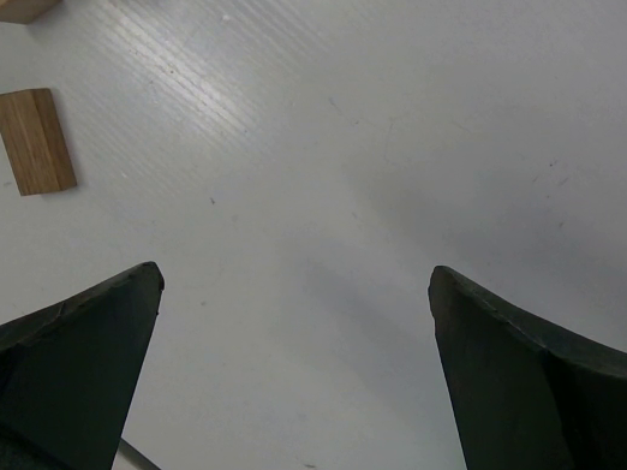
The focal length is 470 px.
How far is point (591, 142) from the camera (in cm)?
23.1
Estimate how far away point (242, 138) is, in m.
0.26
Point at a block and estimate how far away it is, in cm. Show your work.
Location: (27, 115)
Edge pixels: (19, 91), (48, 191)
Size in pixels = √((48 − 19)² + (191 − 91)²) = 104 px
True size ≈ 5.8 cm
Depth = focal length × true size / size in pixels = 470 × 5.8 / 104 = 26.2 cm
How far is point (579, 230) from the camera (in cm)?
24.4
